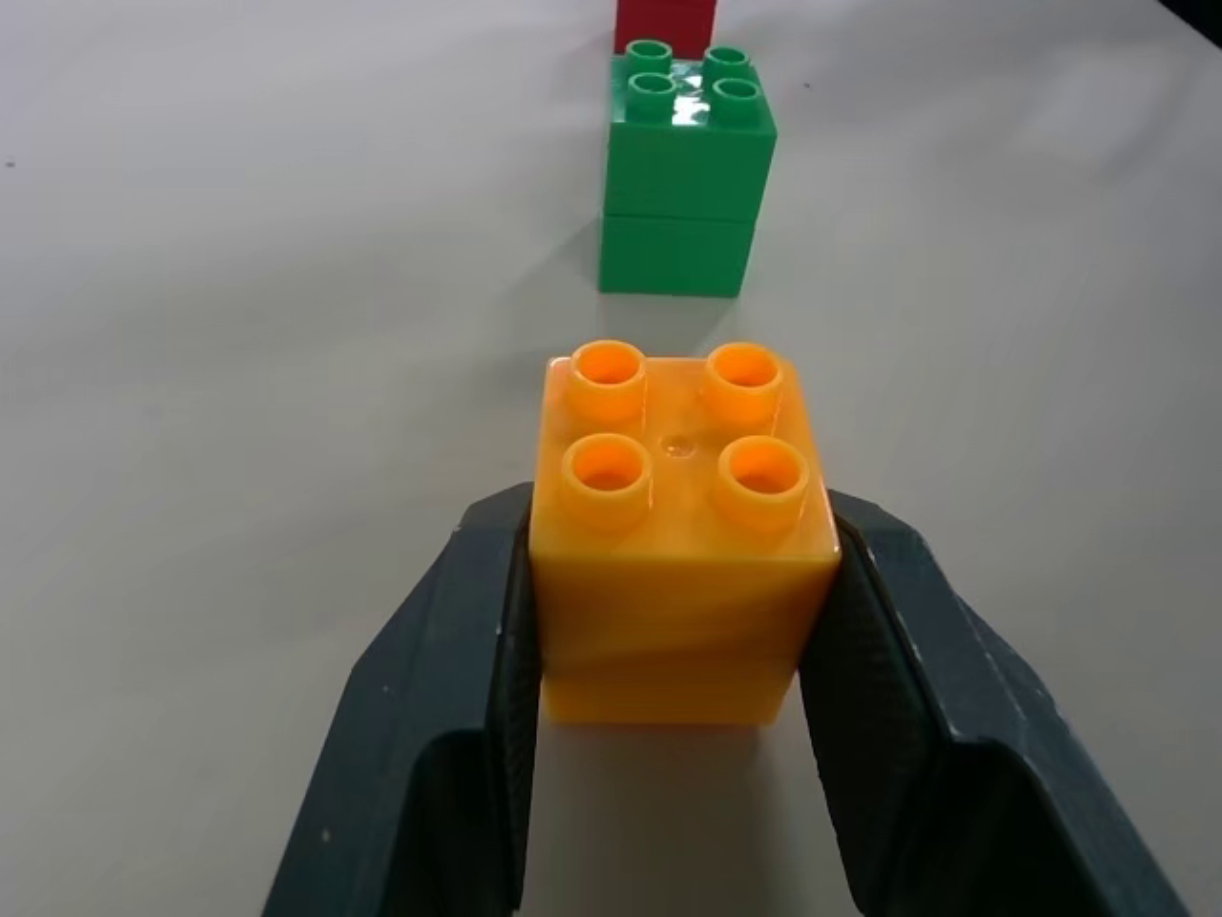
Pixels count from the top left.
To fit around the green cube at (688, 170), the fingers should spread 31 mm.
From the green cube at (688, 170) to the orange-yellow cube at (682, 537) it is 96 mm.
